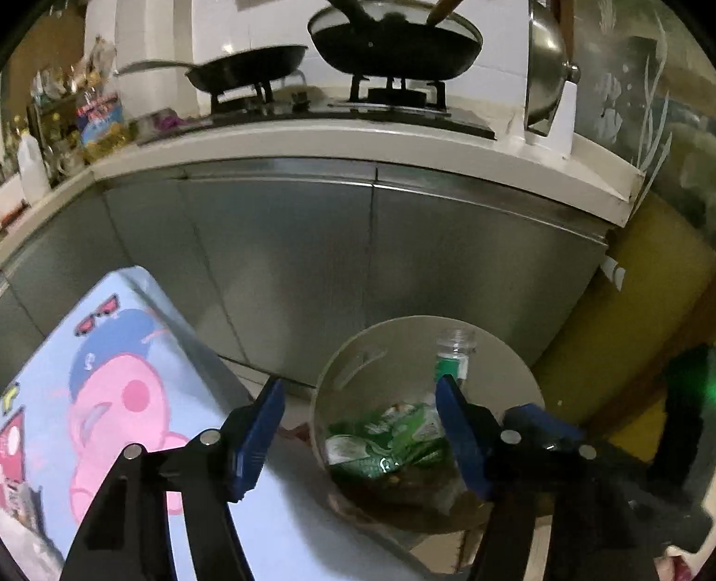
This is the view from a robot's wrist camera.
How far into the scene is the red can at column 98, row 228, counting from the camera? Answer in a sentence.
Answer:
I can't spot any red can.
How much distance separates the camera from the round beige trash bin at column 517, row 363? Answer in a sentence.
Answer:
From the lens, the round beige trash bin at column 517, row 363 is about 25.0 cm away.
